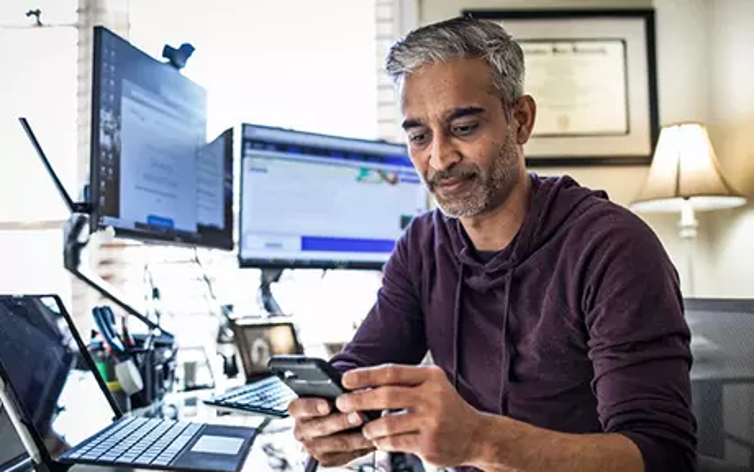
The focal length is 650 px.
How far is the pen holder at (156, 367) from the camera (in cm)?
132.7
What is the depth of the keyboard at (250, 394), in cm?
123.4
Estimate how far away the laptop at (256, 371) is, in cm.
155.7
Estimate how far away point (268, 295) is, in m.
1.878
